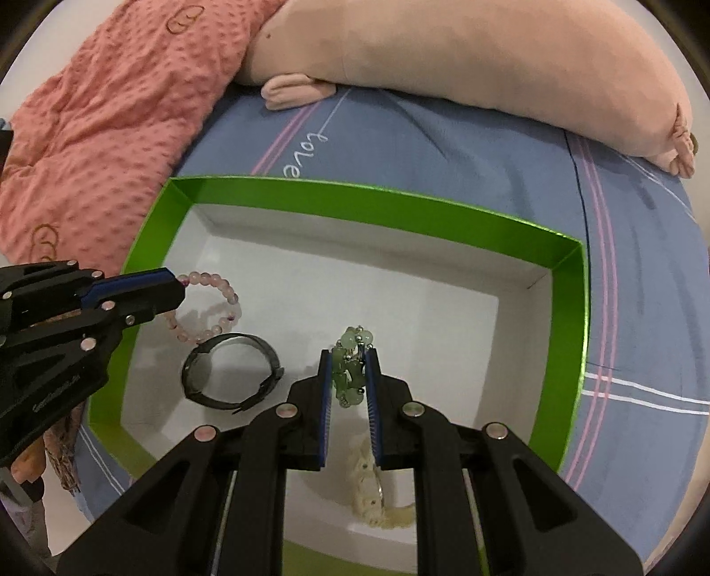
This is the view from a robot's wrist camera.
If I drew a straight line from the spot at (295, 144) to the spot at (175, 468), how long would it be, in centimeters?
28.7cm

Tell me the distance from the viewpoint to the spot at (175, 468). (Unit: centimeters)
About 5.1cm from the camera.

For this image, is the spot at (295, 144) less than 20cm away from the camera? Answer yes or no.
No

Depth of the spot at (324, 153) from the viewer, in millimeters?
That's 243mm.

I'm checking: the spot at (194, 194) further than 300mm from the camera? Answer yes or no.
No

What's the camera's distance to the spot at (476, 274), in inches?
I'd estimate 6.7in.

